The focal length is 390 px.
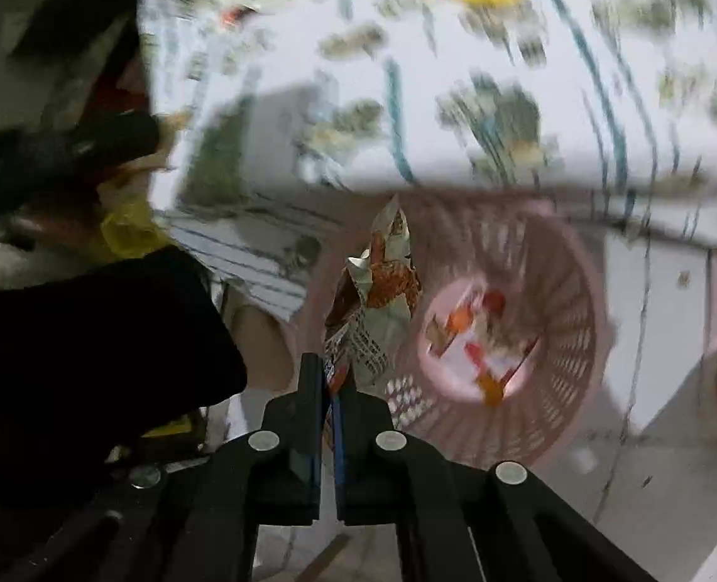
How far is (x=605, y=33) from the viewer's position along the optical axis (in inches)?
5.07

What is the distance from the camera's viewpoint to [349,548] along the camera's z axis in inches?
19.27

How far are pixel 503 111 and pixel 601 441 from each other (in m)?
0.420

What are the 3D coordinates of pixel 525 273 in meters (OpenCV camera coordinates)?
(0.186, -0.017, 0.402)

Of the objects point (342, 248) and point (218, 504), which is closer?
point (218, 504)

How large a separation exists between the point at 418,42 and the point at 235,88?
0.133m

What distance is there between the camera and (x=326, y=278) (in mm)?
325

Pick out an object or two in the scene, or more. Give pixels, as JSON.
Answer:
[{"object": "crumpled snack wrapper", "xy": [376, 294]}]

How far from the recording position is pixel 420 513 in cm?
6.1

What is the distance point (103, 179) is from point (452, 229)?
52.8 cm

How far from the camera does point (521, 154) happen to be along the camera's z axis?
5.75 inches

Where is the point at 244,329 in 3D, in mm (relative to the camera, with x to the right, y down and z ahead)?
(-155, 55, 514)

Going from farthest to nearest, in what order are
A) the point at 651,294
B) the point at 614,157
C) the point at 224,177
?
1. the point at 651,294
2. the point at 224,177
3. the point at 614,157

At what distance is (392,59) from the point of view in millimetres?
180

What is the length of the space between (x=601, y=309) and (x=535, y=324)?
216 mm

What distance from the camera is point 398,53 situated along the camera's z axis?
0.179m

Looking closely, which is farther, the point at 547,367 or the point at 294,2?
the point at 547,367

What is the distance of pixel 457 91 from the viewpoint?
0.527 feet
